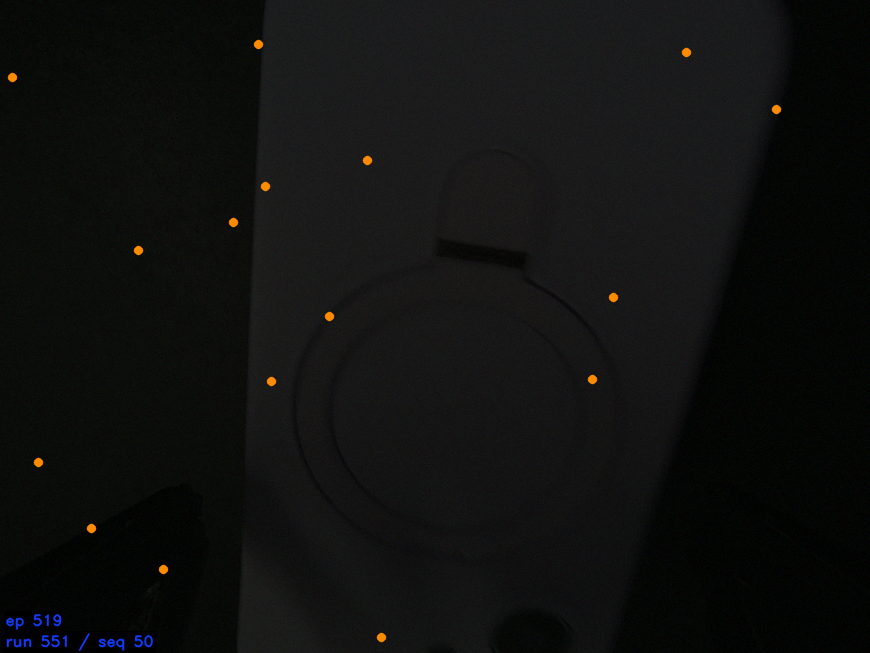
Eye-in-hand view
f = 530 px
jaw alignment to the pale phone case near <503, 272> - right: 1 centimeter, then up: 4 centimeters
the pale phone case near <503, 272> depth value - 9 centimeters
